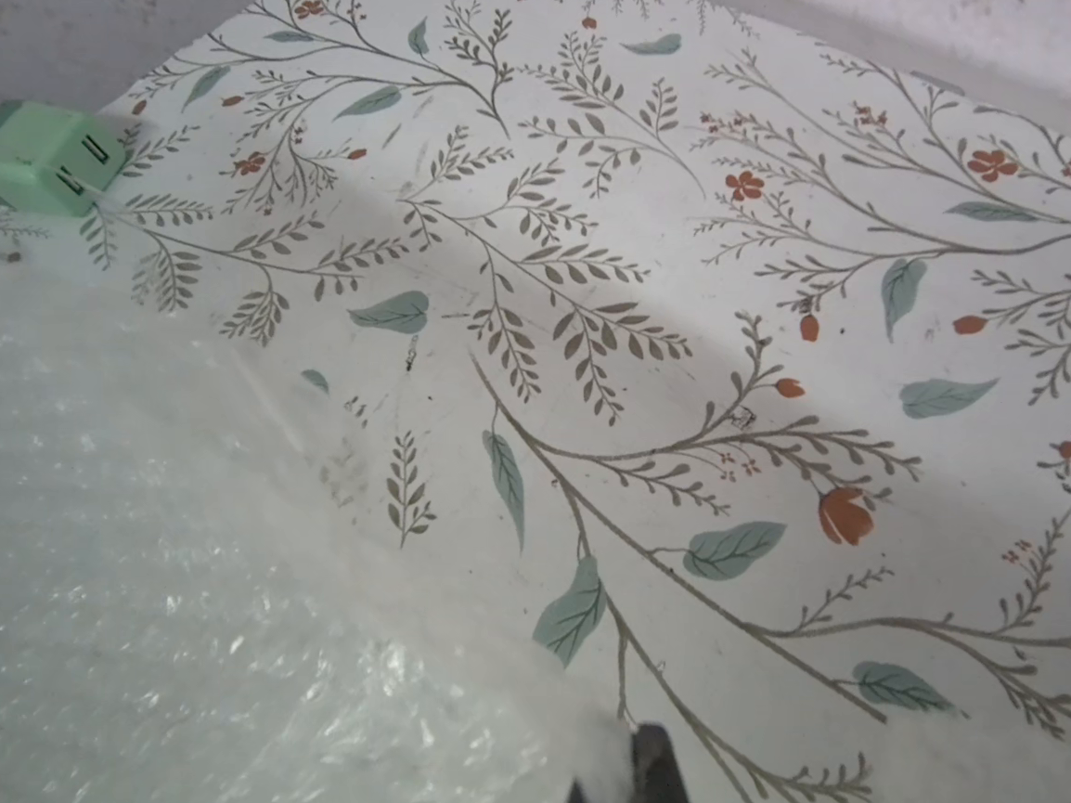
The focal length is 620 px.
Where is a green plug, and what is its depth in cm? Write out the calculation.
Position in the image: (40, 160)
Edge pixels: (3, 205), (77, 112)
Apparent size = sqrt((77 - 3)**2 + (205 - 112)**2) = 119 px
Actual size ~ 5.1 cm
Depth = focal length * actual size / apparent size = 620 * 5.1 / 119 = 26.6 cm
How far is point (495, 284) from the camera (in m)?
0.239
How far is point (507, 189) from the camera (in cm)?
26.0
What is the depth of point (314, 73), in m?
0.308
